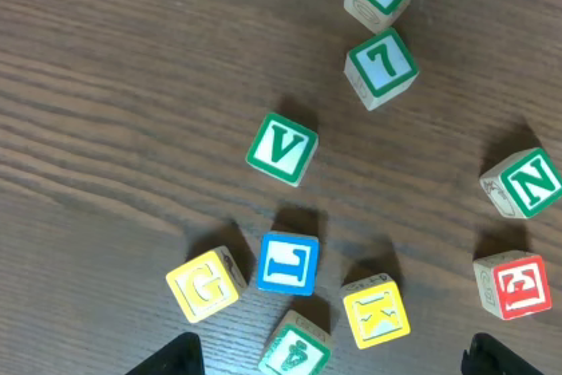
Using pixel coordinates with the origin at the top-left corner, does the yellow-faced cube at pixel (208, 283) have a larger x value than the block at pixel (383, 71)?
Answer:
No.
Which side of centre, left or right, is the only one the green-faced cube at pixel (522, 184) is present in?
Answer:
Right.
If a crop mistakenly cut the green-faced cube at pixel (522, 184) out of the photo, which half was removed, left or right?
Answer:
Right.
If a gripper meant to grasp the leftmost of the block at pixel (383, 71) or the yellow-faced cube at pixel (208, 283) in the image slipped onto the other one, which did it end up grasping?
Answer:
The block.
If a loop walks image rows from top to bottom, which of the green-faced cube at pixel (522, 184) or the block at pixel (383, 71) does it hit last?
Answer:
The green-faced cube.
